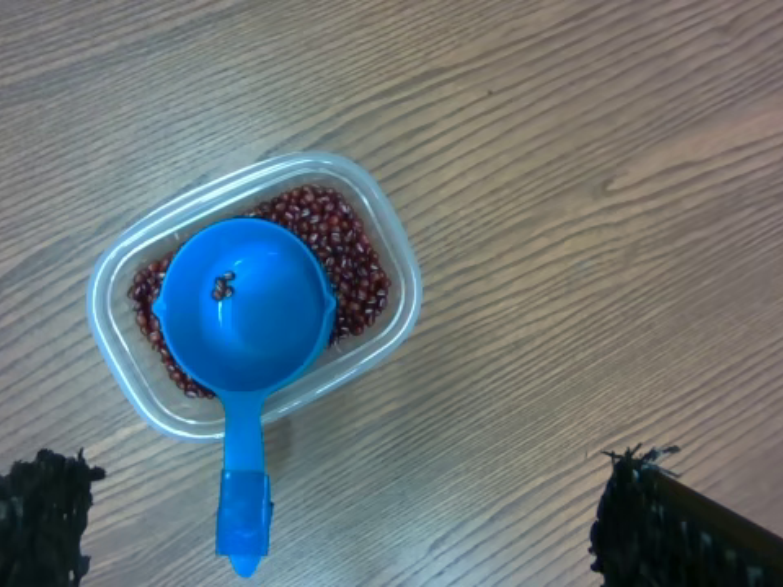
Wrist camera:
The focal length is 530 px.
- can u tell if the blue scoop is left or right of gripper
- left
